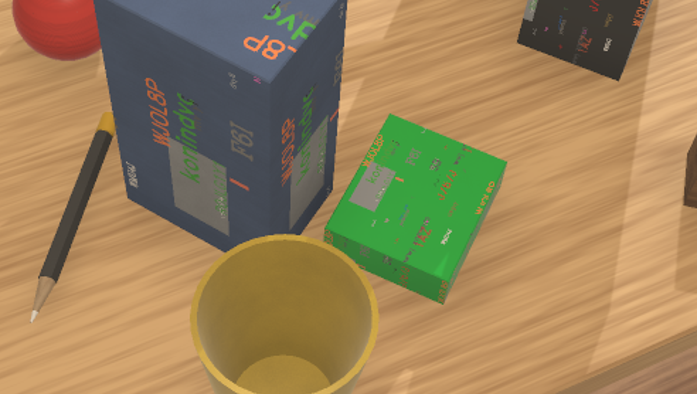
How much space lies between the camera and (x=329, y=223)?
0.67 meters

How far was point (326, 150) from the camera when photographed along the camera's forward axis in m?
0.66

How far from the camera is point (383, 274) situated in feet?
2.23

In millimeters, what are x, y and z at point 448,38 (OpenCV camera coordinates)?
(62, -98, 778)

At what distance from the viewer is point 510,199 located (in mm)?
717

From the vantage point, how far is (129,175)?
67.9cm

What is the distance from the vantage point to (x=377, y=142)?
70.0cm

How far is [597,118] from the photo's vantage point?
0.75 m

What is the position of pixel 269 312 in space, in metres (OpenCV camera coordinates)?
(-0.039, 0.057, 0.622)

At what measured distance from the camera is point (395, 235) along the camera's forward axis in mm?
669

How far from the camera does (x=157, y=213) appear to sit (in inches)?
27.41
